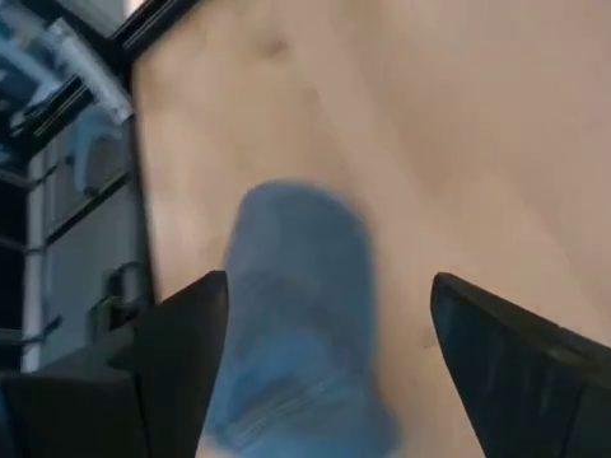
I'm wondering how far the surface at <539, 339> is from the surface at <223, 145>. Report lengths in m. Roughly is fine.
0.41 meters.
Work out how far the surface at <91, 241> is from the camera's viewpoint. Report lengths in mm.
2049 millimeters.
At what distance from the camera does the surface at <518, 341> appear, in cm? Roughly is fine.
7 centimeters.
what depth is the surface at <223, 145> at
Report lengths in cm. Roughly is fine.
44 centimeters.
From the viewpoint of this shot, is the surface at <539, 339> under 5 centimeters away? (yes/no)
No.
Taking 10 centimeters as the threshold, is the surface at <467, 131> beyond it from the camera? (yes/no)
Yes.
